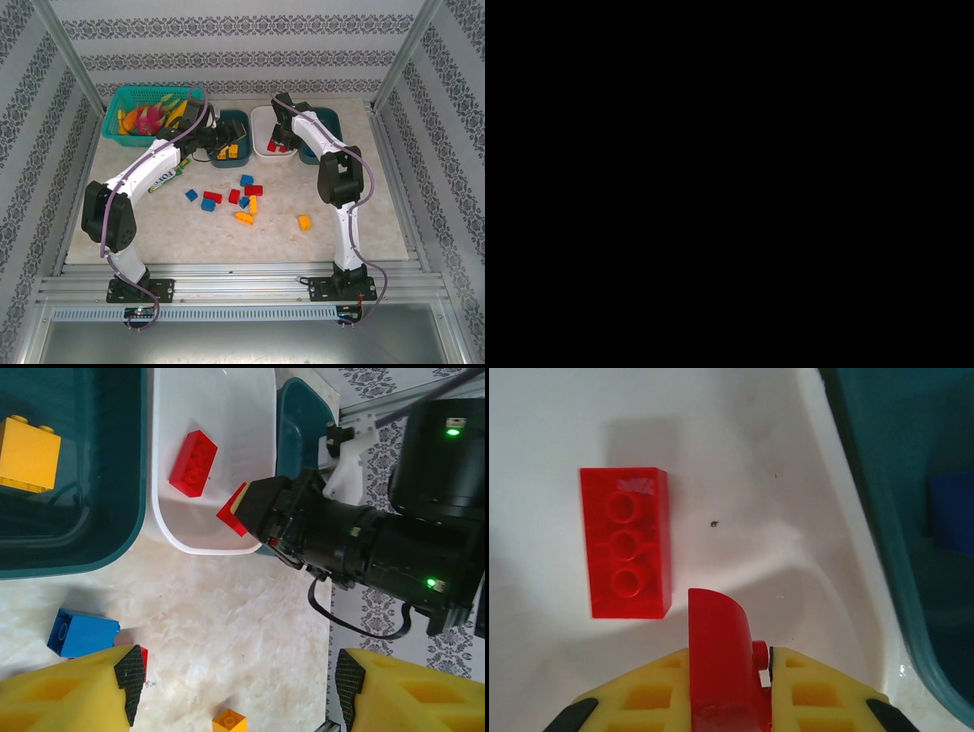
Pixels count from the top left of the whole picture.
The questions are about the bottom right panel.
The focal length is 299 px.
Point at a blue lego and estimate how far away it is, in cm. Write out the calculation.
Position in the image: (953, 512)
Edge pixels: (951, 473), (951, 550)
Size in pixels = 550 - 473 = 77 px
True size: about 3.2 cm
Depth = focal length * true size / size in pixels = 299 * 3.2 / 77 = 12.4 cm
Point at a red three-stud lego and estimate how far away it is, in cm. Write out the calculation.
Position in the image: (627, 542)
Edge pixels: (623, 468), (628, 618)
Size in pixels = sqrt((628 - 623)^2 + (618 - 468)^2) = 150 px
True size: about 6.3 cm
Depth = focal length * true size / size in pixels = 299 * 6.3 / 150 = 12.6 cm
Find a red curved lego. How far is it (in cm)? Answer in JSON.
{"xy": [716, 626], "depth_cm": 7.6}
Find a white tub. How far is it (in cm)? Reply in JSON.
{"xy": [815, 557], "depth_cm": 14.2}
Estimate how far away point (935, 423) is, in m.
0.129
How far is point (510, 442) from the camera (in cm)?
14.0
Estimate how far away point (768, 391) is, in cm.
13.0
